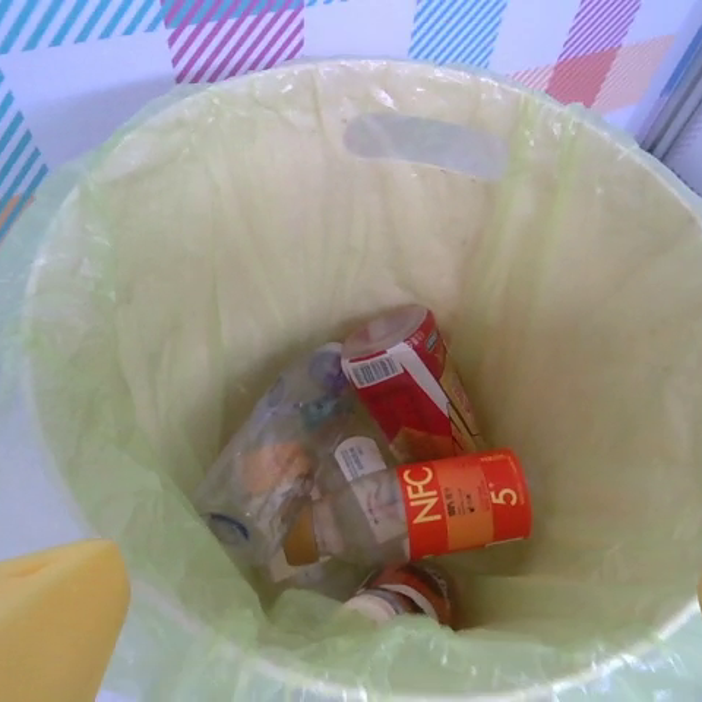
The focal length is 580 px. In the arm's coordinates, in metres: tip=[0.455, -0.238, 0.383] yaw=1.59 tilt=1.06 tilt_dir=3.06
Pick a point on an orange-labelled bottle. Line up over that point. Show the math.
Orange-labelled bottle: pixel (461, 502)
Going straight down, the gripper lands at: (366, 633)
Gap right in the picture ≈ 0.072 m
Gap up in the picture ≈ 0.096 m
Picture right, in the arm's axes = (cos(yaw), sin(yaw)) = (cos(1.59), sin(1.59)) = (-0.019, 1.000)
Picture up, in the arm's axes = (-sin(yaw), cos(yaw)) = (-1.000, -0.019)
Move = gap right × picture right + gap up × picture up = 0.072 × (-0.019, 1.000) + 0.096 × (-1.000, -0.019) = (-0.097, 0.070) m
Goal = tip + move = (0.455, -0.238) + (-0.097, 0.070) = (0.358, -0.168) m
Length of the move = √((-0.097)² + 0.070²) = 0.120 m
Lined up to begin with (within 0.02 m)? 0.120 ≥ 0.02, so no
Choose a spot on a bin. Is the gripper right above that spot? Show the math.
Bin: pixel (636, 293)
Going straight down, the gripper lands at: (366, 633)
Gap right in the picture ≈ 0.130 m
Gap up in the picture ≈ 0.157 m
Picture right, in the arm's axes = (cos(yaw), sin(yaw)) = (cos(1.59), sin(1.59)) = (-0.019, 1.000)
Picture up, in the arm's axes = (-sin(yaw), cos(yaw)) = (-1.000, -0.019)
Move = gap right × picture right + gap up × picture up = 0.130 × (-0.019, 1.000) + 0.157 × (-1.000, -0.019) = (-0.159, 0.127) m
Goal = tip + move = (0.455, -0.238) + (-0.159, 0.127) = (0.296, -0.111) m
Length of the move = √((-0.159)² + 0.127²) = 0.203 m
Lined up (within 0.02 m)? 0.203 ≥ 0.02, so no
